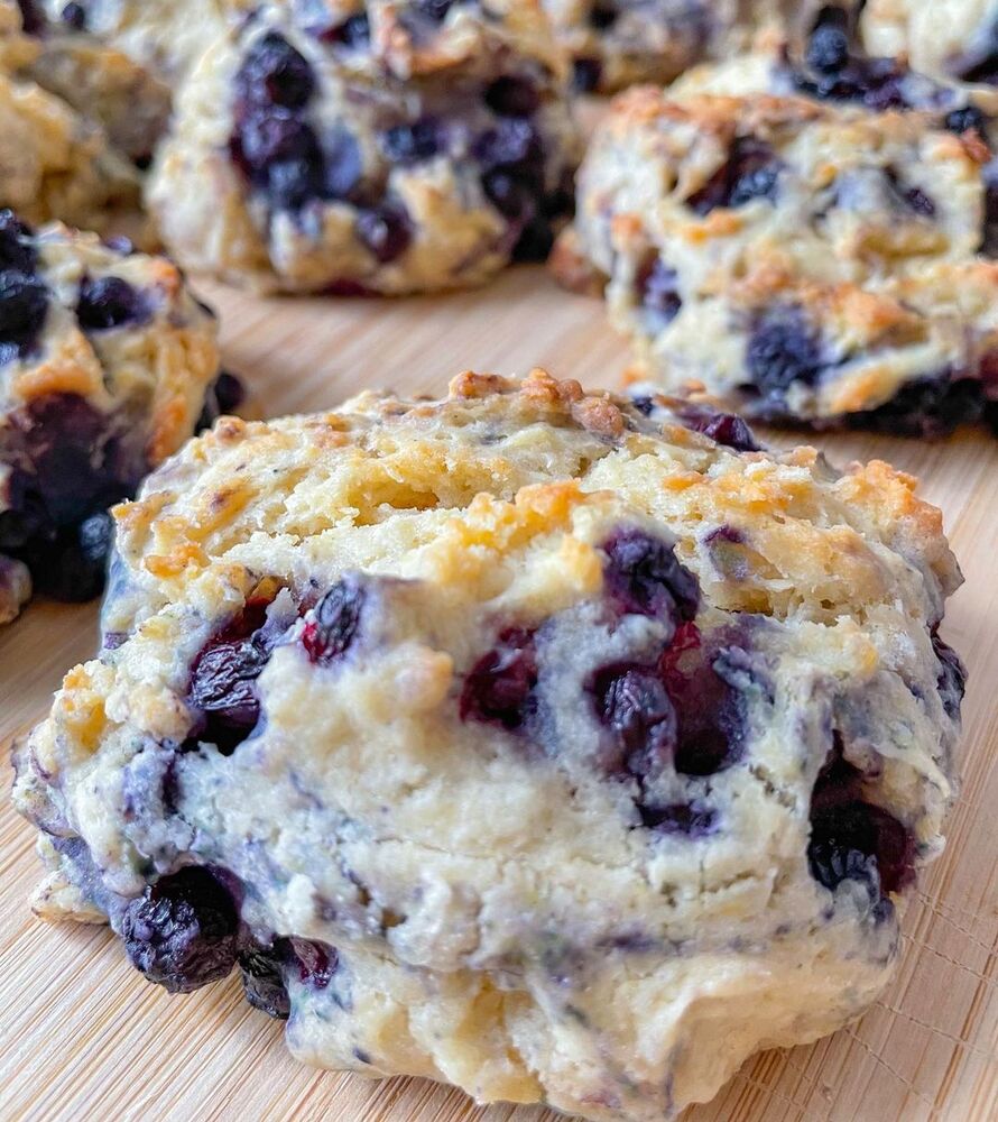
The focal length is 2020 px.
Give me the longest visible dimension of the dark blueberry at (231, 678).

0.012 m.

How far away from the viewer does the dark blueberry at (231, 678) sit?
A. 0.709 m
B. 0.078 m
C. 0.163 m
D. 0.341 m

C

